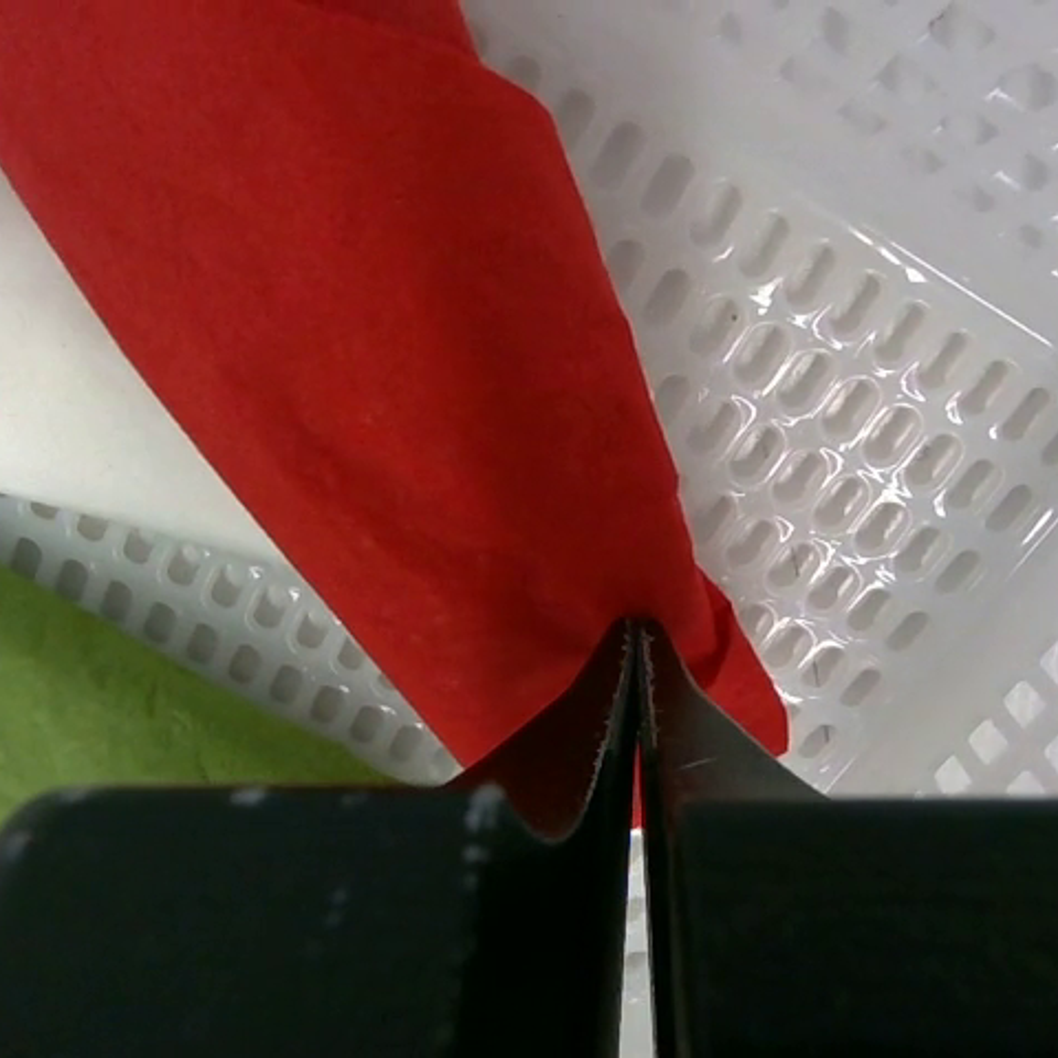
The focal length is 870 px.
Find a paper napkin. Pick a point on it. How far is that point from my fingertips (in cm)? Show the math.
Where the fingertips would meet: pixel (639, 633), depth ≈ 14.9 cm
Paper napkin: pixel (373, 331), depth ≈ 12.6 cm
Forward = object depth - fingertip depth = 12.6 - 14.9 = -2.3 cm
Right of the fingertips ≈ -3.9 cm
Down from the fingertips ≈ -4.7 cm
Total distance = sqrt(forward^2 + right^2 + down^2) = sqrt((-2.3)^2 + (-3.9)^2 + (-4.7)^2) = 6.5 cm
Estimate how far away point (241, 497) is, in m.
0.135
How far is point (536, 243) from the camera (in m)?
0.126
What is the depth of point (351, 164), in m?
0.117
